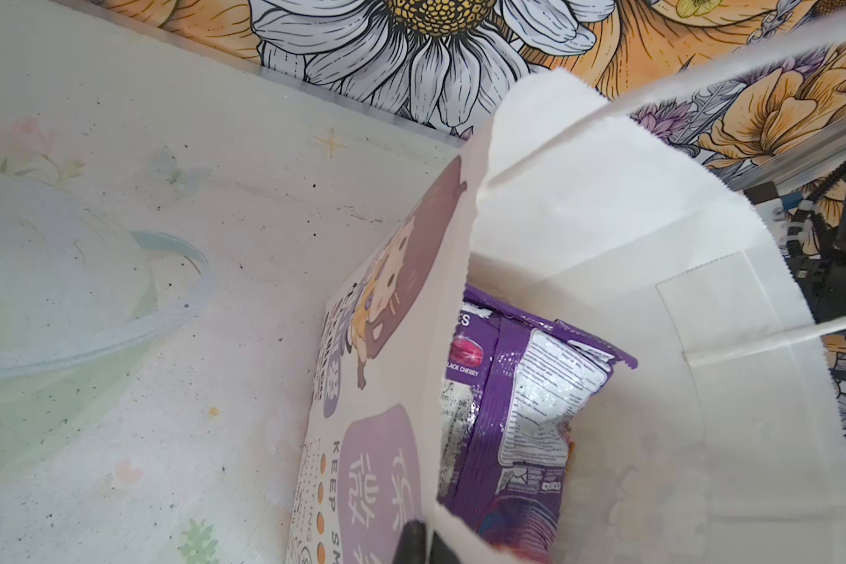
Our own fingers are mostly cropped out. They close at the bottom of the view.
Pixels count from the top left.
Is the purple packet located at (517,402) right of the gripper or left of it?
A) right
B) left
Answer:
A) right
how far is the purple packet located at (517,402) in front of gripper along the direction its pointing
A) 2.9 cm
B) 1.7 cm
C) 8.9 cm
D) 5.1 cm
Answer:
C) 8.9 cm
